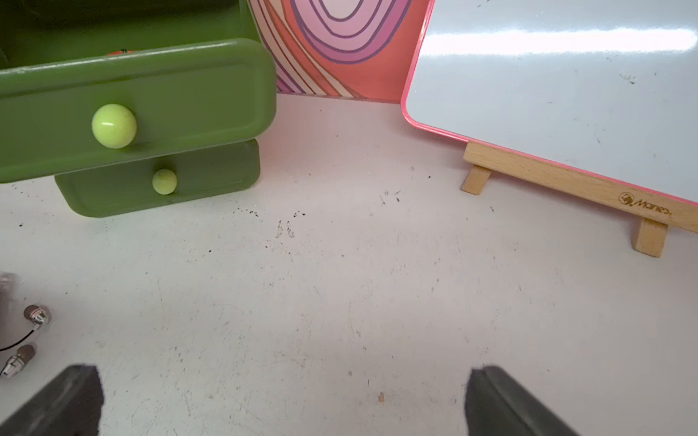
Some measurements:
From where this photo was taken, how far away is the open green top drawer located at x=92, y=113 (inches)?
Around 8.1 in.

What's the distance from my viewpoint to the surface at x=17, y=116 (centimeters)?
Around 18.8 cm.

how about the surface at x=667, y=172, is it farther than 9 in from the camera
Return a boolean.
True

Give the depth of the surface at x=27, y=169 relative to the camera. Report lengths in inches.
Around 8.4 in.

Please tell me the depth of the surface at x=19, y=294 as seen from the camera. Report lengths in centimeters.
Around 31.8 cm.

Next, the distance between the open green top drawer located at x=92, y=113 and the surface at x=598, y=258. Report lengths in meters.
Around 0.443 m.

